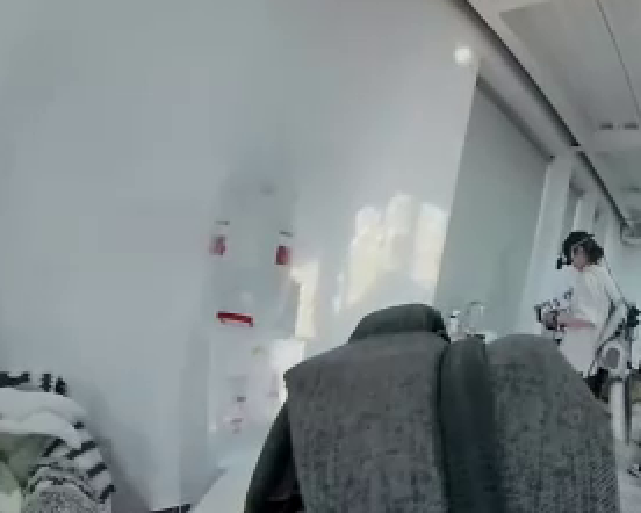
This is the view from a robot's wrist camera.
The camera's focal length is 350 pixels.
**Report the depth value at the surface at (365, 170). I need it in meters.**
1.59

**Which lies at the greater depth: the surface at (528, 110) or the surface at (602, 235)?**
surface at (602, 235)

**which one closer to camera, the surface at (581, 128) or the surface at (221, 131)?**
surface at (221, 131)

**Please give distance of the surface at (365, 170) from the surface at (221, 131). I need it in meters.**
0.63

**The surface at (349, 52): less than 0.8 metres from camera?**
no

